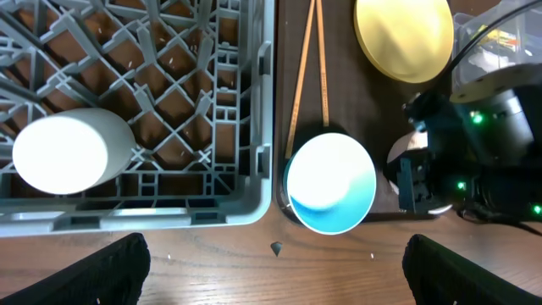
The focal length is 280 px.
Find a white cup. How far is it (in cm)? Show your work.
Location: (72, 147)
Opposite edges: (60, 112), (87, 188)
Span in the image = sqrt((87 - 60)^2 + (188 - 112)^2) = 81 px
Physical span ≈ 5.7 cm
Distance from the camera = focal length * physical span / span in the image = 280 * 5.7 / 81 = 19.7 cm
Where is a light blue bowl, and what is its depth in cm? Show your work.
Location: (330, 174)
Opposite edges: (293, 209), (370, 158)
Span in the image = sqrt((370 - 293)^2 + (209 - 158)^2) = 92 px
Physical span ≈ 11.5 cm
Distance from the camera = focal length * physical span / span in the image = 280 * 11.5 / 92 = 35.0 cm
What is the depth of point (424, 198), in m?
0.29
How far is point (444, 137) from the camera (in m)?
0.27
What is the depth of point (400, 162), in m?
0.30
